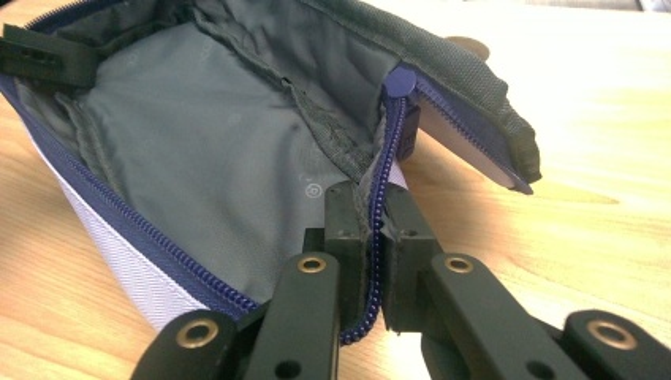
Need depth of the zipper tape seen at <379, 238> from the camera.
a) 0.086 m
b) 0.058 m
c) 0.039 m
a) 0.086 m
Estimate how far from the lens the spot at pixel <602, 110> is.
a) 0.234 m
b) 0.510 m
a) 0.234 m
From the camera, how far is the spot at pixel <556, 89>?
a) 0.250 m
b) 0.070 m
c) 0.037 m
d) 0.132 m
a) 0.250 m
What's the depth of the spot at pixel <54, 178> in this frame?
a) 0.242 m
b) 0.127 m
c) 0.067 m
a) 0.242 m
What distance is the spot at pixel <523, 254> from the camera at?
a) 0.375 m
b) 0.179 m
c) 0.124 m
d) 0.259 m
b) 0.179 m
